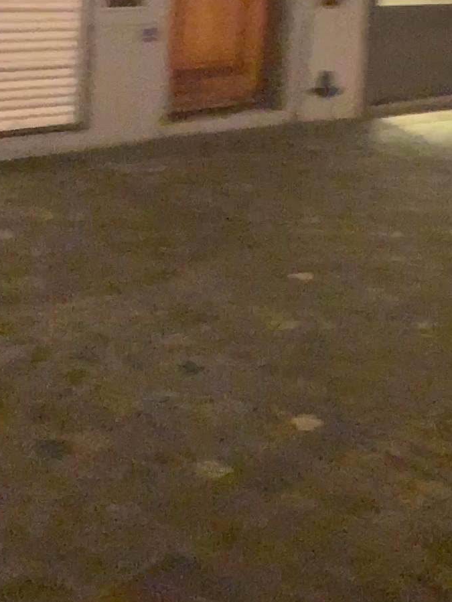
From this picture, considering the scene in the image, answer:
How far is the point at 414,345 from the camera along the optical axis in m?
3.73

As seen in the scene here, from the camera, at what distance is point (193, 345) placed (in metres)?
3.59

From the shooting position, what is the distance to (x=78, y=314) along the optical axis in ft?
12.1

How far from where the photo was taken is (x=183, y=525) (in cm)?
259

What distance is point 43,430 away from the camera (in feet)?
9.72

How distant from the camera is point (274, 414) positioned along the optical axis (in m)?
3.17

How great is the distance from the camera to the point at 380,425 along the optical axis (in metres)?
3.15

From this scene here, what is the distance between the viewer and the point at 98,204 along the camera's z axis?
484cm
